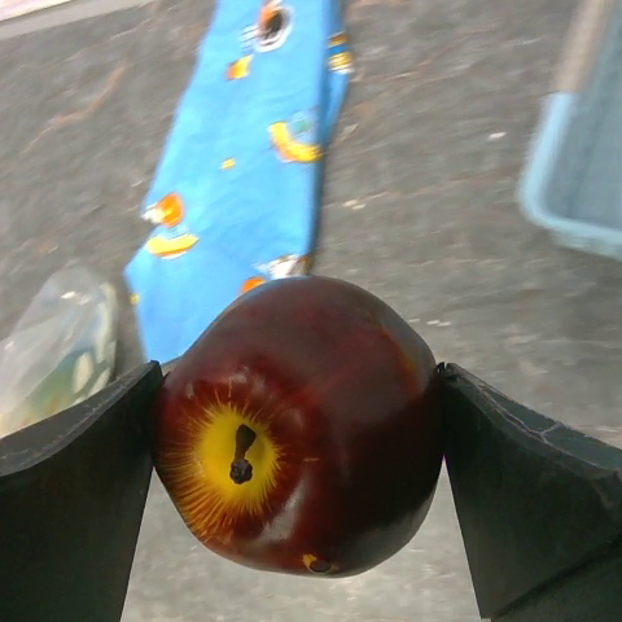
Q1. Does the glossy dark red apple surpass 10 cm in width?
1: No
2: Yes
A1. 1

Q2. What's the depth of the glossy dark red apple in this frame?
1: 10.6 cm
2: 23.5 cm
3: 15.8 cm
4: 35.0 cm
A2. 1

